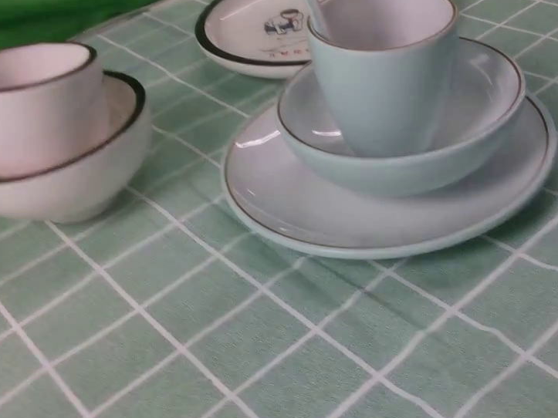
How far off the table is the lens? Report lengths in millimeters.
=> 228 millimeters
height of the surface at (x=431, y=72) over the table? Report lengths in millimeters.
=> 71 millimeters
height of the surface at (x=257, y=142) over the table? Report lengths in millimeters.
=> 15 millimeters
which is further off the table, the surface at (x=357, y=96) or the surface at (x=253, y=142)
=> The surface at (x=357, y=96)
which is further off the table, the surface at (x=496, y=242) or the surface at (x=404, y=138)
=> The surface at (x=404, y=138)
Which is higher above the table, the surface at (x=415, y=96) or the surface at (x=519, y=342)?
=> The surface at (x=415, y=96)
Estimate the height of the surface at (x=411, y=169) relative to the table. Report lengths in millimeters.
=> 45 millimeters
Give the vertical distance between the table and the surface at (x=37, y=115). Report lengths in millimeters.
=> 73 millimeters
